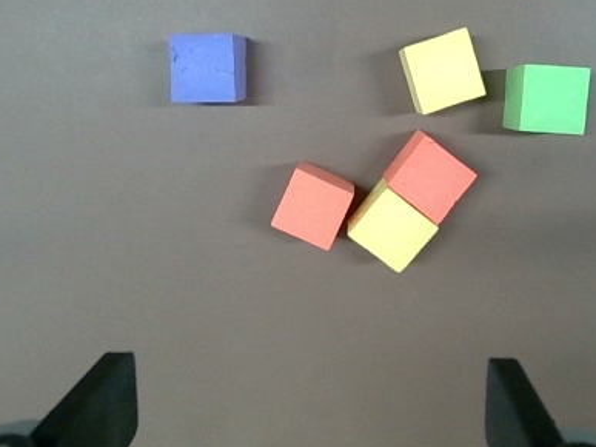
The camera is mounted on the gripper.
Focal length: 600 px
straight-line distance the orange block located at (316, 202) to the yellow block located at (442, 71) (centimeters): 16.6
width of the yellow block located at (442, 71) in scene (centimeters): 6.5
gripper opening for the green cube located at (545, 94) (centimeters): 7.4
